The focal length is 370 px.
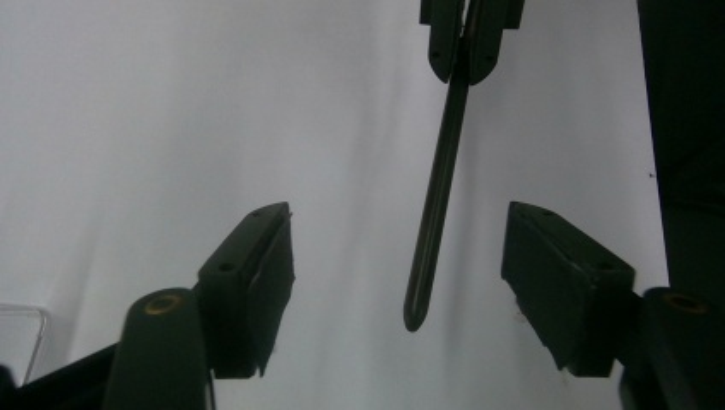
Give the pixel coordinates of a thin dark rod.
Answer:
(436, 200)

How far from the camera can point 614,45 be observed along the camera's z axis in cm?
20.4

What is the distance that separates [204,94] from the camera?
0.220 meters

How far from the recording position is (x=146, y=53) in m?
0.232

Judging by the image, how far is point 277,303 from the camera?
8.7 centimetres

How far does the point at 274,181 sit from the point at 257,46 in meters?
0.089

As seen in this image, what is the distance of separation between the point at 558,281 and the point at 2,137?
0.305m

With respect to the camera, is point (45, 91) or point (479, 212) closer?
point (479, 212)

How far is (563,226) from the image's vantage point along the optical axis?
0.279 ft

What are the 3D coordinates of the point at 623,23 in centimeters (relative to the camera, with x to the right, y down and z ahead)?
(14.7, -10.3, 20.7)

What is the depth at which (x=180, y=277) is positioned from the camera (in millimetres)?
192

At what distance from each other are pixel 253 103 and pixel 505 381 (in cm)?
19.5

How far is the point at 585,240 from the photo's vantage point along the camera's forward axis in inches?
3.12

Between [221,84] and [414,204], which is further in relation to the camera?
[221,84]

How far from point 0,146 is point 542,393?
0.328 meters

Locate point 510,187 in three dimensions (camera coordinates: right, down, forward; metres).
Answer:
(0.075, -0.009, 0.189)

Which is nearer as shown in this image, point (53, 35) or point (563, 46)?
point (563, 46)

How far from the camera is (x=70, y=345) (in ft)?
0.614
